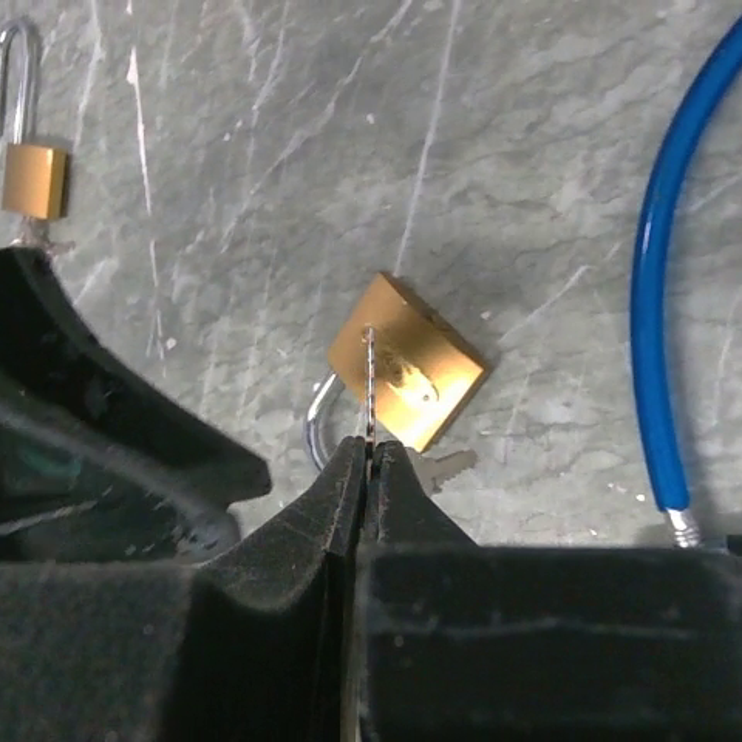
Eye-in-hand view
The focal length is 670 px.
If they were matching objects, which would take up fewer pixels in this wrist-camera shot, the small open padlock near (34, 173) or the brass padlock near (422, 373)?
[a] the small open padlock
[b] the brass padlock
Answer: a
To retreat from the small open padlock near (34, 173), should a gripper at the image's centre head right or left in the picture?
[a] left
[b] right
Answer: b
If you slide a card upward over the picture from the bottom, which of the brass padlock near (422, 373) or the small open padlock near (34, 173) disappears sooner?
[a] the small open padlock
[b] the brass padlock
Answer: b
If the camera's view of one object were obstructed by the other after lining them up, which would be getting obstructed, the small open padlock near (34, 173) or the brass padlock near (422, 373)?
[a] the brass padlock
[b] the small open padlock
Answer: b
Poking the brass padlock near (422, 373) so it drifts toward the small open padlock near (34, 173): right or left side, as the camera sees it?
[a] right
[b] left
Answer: a
